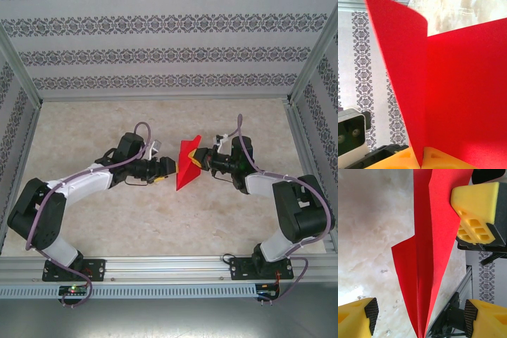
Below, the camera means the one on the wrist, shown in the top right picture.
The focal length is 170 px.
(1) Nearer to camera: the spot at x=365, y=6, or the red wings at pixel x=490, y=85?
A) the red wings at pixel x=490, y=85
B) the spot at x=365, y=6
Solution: A
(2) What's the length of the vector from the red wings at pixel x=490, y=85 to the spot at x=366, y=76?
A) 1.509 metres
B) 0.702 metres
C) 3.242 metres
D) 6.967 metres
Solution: B
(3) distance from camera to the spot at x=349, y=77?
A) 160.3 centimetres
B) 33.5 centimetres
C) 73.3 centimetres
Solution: C
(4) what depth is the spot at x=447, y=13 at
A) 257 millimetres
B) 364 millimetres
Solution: B
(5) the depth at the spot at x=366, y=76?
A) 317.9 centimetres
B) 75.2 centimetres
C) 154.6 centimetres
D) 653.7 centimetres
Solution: B
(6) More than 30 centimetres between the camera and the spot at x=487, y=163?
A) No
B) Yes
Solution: A
